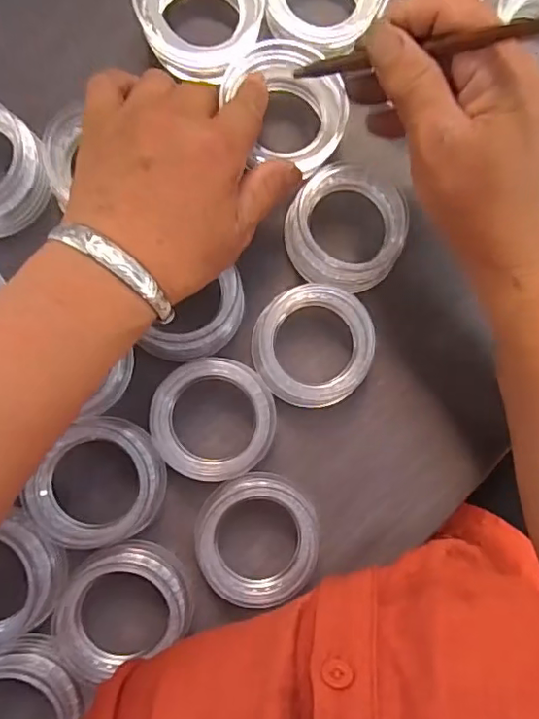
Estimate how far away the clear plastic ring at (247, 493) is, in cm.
30.6
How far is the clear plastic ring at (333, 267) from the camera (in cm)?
32.1
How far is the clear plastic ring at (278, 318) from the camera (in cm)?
31.2
